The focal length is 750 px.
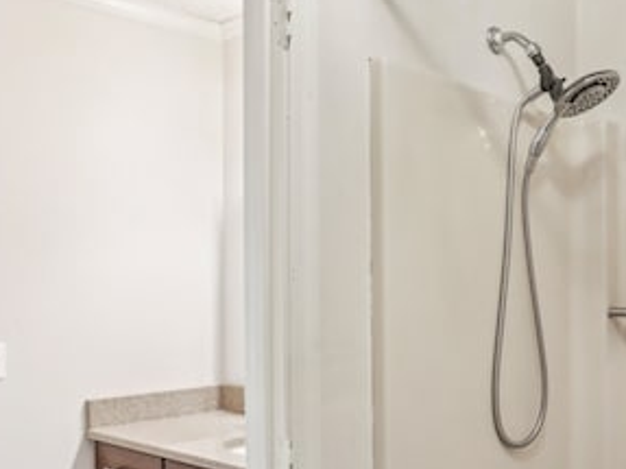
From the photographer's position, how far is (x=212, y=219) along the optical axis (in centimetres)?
333

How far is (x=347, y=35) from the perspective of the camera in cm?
150

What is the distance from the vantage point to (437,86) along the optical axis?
5.40 ft

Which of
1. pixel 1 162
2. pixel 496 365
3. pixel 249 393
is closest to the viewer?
pixel 249 393

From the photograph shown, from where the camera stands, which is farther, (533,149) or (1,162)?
(1,162)

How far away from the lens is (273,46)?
140 cm

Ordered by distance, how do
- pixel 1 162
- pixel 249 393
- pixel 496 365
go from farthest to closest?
pixel 1 162 > pixel 496 365 > pixel 249 393

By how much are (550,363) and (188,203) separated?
1.82 m

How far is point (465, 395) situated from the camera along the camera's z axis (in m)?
1.65

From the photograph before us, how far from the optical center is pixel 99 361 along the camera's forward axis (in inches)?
117

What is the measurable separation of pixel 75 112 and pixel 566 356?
200 cm

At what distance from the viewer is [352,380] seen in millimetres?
1437

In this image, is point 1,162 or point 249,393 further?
point 1,162

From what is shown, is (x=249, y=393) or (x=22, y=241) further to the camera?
(x=22, y=241)

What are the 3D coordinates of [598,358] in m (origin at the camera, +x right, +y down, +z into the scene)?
(0.79, 0.34, 1.98)

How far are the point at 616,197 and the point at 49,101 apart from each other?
202 centimetres

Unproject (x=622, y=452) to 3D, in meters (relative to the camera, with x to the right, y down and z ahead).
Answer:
(0.85, 0.59, 1.92)

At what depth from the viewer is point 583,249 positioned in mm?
2011

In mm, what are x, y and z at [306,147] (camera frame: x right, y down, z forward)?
(-6, -153, 1392)

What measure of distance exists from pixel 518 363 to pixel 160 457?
1.33 metres

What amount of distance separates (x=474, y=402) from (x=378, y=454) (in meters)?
0.33

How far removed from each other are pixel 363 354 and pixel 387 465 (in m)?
0.23

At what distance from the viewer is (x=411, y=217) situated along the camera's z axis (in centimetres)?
157
